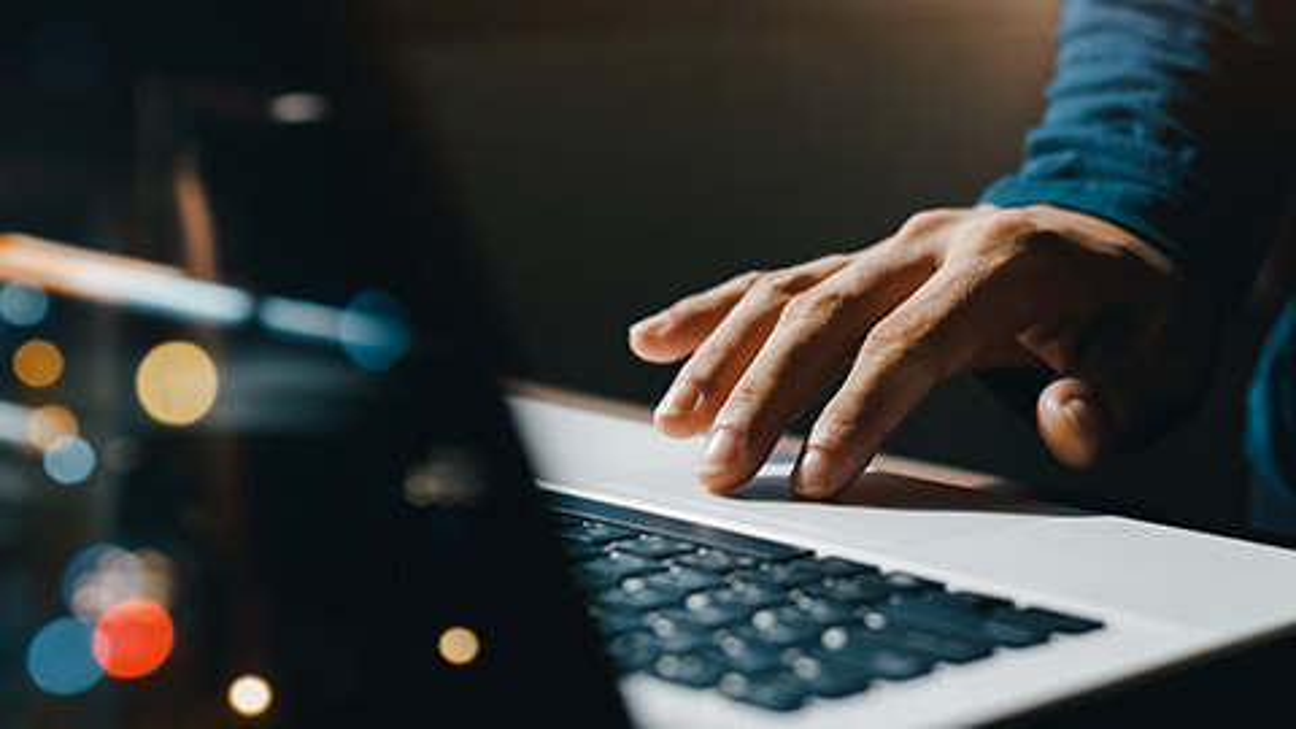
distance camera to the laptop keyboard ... 47.6 centimetres
